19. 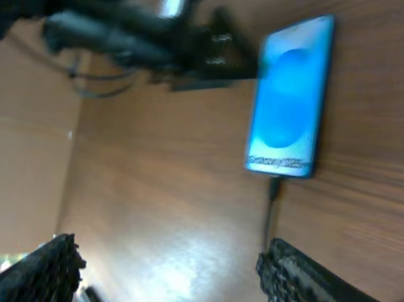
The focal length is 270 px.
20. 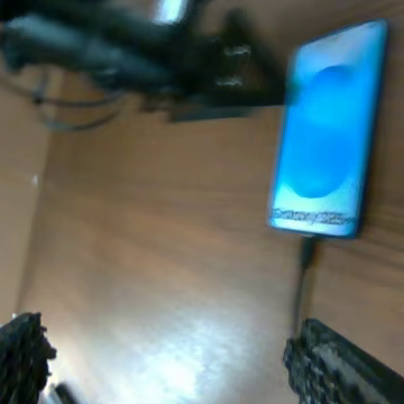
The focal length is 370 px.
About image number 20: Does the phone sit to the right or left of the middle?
right
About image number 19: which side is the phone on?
right
